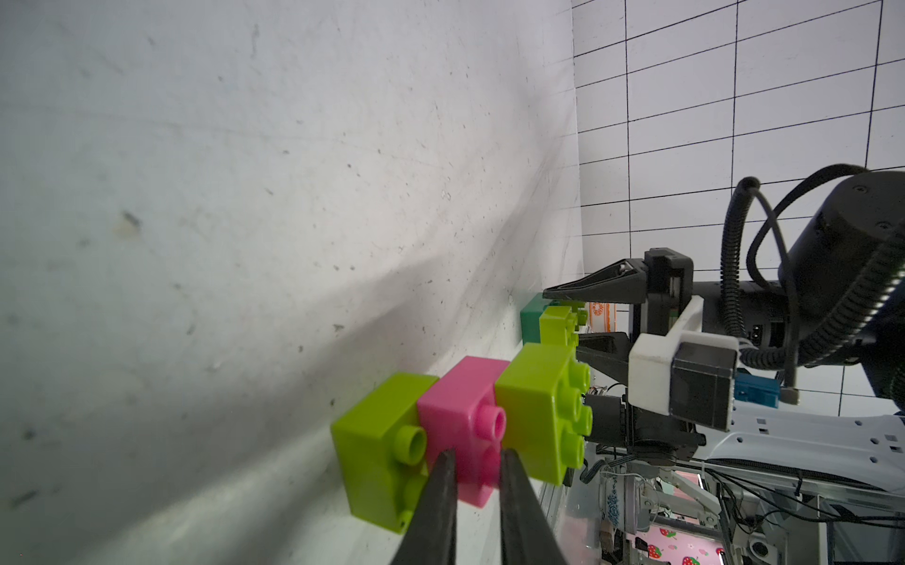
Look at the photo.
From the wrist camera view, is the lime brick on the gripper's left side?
yep
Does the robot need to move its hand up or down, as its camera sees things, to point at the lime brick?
For pointing at the lime brick, the required shift in the wrist image is up.
